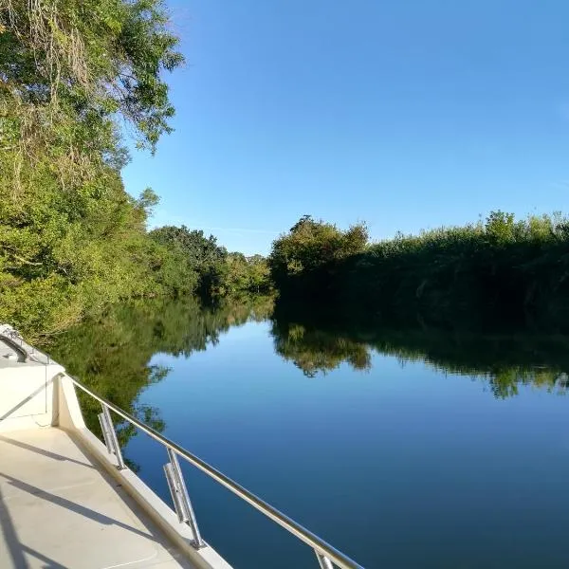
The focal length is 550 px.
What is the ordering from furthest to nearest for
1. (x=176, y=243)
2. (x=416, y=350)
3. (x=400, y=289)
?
1. (x=176, y=243)
2. (x=400, y=289)
3. (x=416, y=350)

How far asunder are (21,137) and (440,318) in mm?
27240

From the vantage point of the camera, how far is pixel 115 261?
25672 millimetres

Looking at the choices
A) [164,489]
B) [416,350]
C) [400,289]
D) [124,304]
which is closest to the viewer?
[164,489]

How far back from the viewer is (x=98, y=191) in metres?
7.66

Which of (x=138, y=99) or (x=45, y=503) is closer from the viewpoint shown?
(x=45, y=503)

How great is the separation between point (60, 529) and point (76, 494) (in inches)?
21.4

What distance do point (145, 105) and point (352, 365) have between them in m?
10.6

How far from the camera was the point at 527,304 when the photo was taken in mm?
30688

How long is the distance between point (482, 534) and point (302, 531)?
4.15 meters

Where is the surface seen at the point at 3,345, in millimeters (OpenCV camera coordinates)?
(-3754, 817, 7281)

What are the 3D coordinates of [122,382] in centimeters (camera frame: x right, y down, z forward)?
(-411, 249, 1385)

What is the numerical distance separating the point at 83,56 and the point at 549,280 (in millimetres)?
28194

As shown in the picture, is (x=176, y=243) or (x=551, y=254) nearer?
(x=551, y=254)

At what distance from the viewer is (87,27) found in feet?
18.7

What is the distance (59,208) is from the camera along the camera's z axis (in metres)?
14.3

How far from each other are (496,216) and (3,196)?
90.4 ft

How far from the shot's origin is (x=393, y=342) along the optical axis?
2058cm

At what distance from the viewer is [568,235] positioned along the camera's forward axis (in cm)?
2741

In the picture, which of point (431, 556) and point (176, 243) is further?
point (176, 243)

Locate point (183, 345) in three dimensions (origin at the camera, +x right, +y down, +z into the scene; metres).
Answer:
(-4.05, 2.45, 21.88)

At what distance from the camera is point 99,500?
3.53 metres

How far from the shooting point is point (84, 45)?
18.9 ft
